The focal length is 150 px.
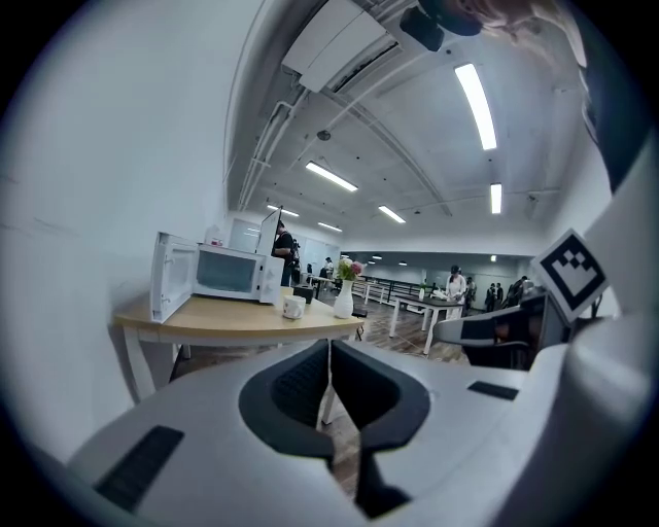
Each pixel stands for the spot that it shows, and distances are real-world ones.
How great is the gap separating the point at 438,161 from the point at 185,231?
14.219 feet

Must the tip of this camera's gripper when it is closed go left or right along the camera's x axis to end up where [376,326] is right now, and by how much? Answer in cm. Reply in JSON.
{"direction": "right", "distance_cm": 99.5}

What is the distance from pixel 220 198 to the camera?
2549 mm

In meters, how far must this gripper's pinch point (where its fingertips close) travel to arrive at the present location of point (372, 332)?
2.981

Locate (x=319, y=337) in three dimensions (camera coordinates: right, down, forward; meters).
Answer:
(-0.038, 0.319, 0.636)

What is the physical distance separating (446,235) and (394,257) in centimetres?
202.1

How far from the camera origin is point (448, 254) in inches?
189.52

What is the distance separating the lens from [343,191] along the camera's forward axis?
4.860 m

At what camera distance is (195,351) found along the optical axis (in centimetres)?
116.2

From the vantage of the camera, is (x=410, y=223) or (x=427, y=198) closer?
(x=427, y=198)

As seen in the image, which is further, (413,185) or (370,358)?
(413,185)

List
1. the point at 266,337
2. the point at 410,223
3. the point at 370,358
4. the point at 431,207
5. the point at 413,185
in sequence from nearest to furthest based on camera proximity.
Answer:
the point at 370,358 → the point at 266,337 → the point at 413,185 → the point at 431,207 → the point at 410,223

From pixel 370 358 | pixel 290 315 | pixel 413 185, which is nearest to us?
pixel 370 358

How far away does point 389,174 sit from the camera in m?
3.611

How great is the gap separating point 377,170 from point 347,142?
1.133m

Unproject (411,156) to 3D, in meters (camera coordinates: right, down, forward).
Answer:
(1.695, -2.185, 2.602)

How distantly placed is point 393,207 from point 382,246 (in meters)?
1.487

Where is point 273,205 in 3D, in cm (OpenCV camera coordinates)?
(-202.1, -214.2, 535.7)

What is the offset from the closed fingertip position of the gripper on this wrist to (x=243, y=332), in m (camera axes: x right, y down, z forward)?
(-0.285, 0.174, 0.338)

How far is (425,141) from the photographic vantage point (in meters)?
2.201

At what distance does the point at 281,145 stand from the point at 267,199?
8.203ft

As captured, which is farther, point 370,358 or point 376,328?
point 376,328

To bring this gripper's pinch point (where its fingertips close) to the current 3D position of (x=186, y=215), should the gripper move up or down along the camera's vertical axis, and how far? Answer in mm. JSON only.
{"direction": "up", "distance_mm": 455}

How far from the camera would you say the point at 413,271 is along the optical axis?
17.528 feet

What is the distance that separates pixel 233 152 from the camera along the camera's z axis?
210.8cm

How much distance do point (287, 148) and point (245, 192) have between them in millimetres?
1745

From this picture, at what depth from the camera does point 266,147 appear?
2304mm
